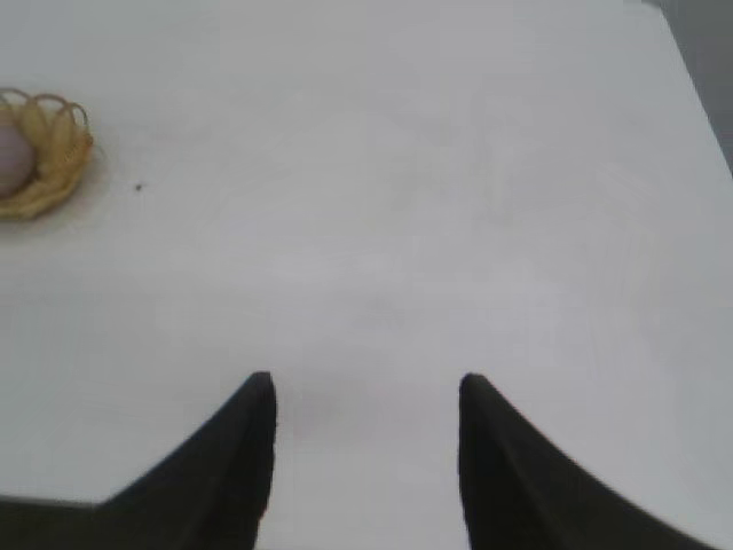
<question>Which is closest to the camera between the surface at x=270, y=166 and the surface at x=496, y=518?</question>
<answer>the surface at x=496, y=518</answer>
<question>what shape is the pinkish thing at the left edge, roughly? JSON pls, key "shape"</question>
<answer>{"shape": "round"}</answer>
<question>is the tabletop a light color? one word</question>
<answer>Yes</answer>
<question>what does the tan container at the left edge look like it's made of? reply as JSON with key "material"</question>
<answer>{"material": "wicker"}</answer>
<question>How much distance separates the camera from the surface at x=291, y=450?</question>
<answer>336 millimeters</answer>
